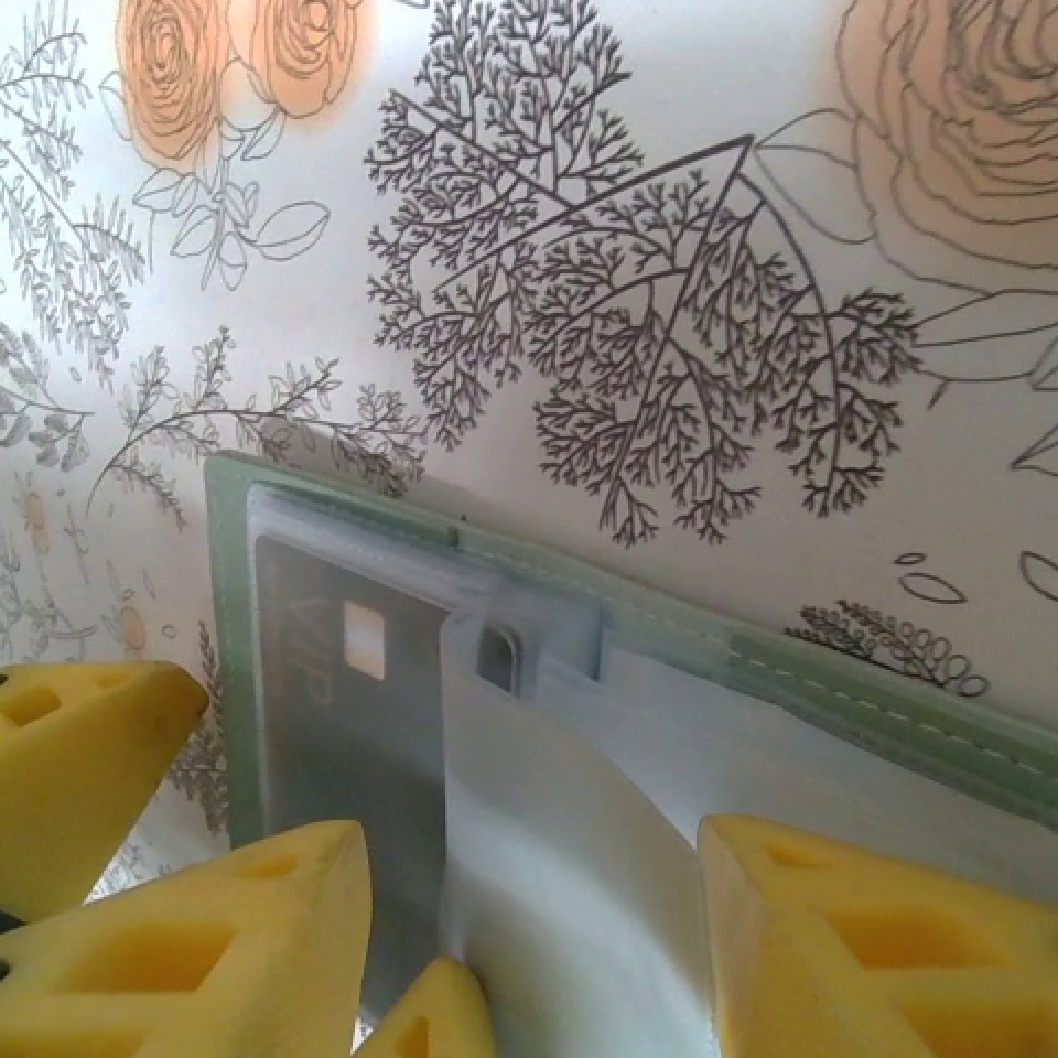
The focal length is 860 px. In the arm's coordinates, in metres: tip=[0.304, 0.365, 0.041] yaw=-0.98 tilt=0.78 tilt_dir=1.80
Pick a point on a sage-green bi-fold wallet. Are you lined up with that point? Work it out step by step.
Sage-green bi-fold wallet: at (708, 715)
Spot straight below the gripper: (633, 793)
Error right in the picture ≈ 0.008 m
Error up in the picture ≈ 0.012 m
Picture right, in the arm's axes = (cos(yaw), sin(yaw)) = (cos(-0.98), sin(-0.98)) = (0.557, -0.830)
Picture up, in the arm's axes = (-sin(yaw), cos(yaw)) = (0.830, 0.557)
Move = error right · picture right + error up · picture up = 0.008 · (0.557, -0.830) + 0.012 · (0.830, 0.557) = (0.014, 0.000) m
New position = tip + move = (0.304, 0.365) + (0.014, 0.000) = (0.318, 0.365) m
Distance to move = √(0.014² + 0.000²) = 0.014 m
Lined up (within 0.02 m)? 0.014 < 0.02, so yes
